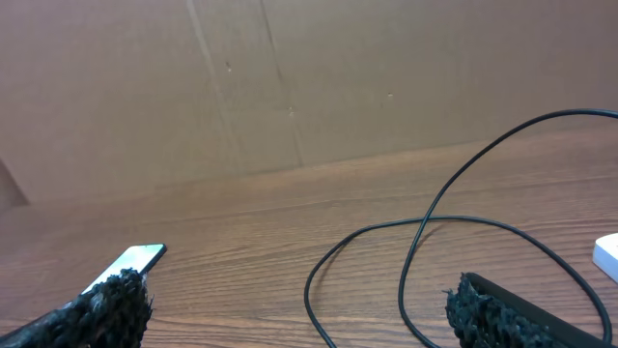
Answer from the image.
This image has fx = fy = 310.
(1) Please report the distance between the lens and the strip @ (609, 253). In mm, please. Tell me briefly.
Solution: The camera sees the strip @ (609, 253) at a depth of 269 millimetres.
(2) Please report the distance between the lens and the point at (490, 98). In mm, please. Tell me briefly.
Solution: The camera sees the point at (490, 98) at a depth of 540 millimetres.
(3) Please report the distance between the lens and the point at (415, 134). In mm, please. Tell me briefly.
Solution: The camera sees the point at (415, 134) at a depth of 593 millimetres.
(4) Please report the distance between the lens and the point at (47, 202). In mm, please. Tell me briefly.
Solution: The camera sees the point at (47, 202) at a depth of 858 millimetres.
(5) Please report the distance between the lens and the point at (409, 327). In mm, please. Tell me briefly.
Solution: The camera sees the point at (409, 327) at a depth of 276 millimetres.
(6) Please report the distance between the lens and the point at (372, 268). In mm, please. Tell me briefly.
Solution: The camera sees the point at (372, 268) at a depth of 354 millimetres.
